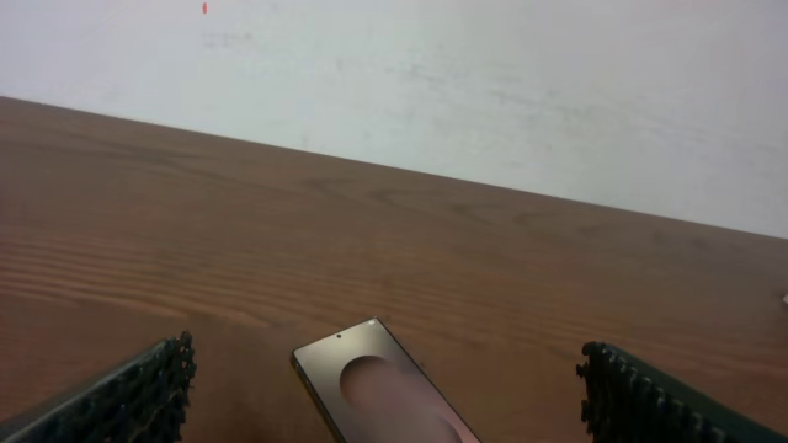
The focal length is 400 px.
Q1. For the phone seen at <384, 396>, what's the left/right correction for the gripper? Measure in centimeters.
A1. left 0.8 centimeters

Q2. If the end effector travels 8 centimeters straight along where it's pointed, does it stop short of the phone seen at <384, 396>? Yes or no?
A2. yes

